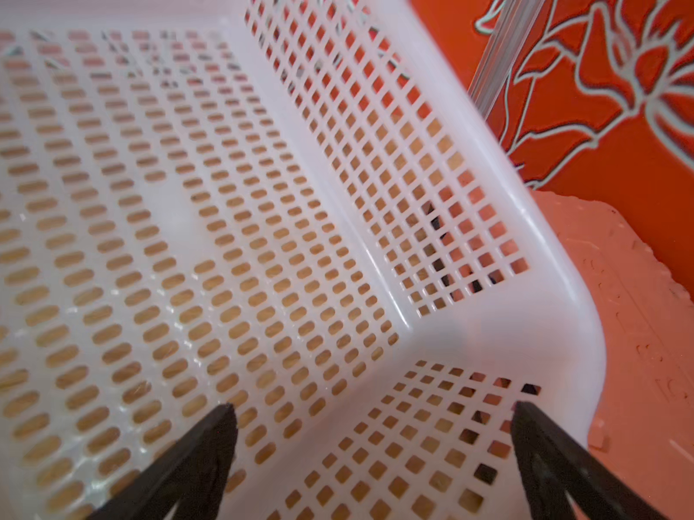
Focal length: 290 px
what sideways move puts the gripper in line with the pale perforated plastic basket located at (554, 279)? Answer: Right 0.088 meters
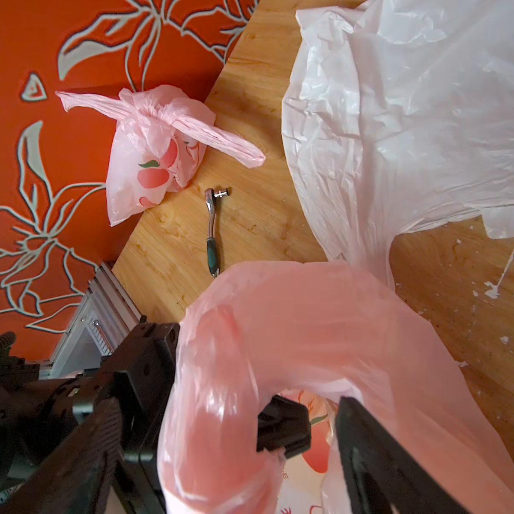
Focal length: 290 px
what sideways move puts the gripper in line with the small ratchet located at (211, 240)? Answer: Left 0.036 meters
